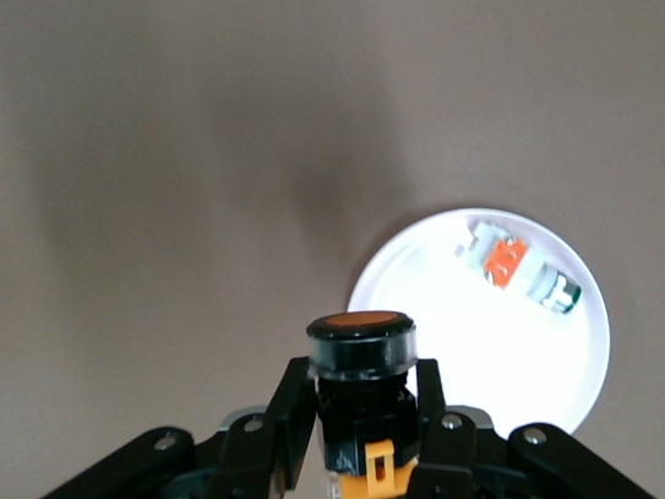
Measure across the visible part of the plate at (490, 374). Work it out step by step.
True size ≈ 18.0 cm
Edge pixels: (407, 228), (593, 405)
Size in pixels = √((593 - 407)² + (405 - 228)²) = 257 px
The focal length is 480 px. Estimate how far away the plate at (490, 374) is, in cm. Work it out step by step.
Distance from the camera = focal length · true size / size in pixels = 480 · 18.0 / 257 = 33.6 cm
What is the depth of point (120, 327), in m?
0.357
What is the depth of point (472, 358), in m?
0.345
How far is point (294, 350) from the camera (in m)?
0.353
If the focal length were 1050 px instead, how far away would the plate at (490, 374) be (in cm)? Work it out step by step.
Distance from the camera = focal length · true size / size in pixels = 1050 · 18.0 / 257 = 73.5 cm
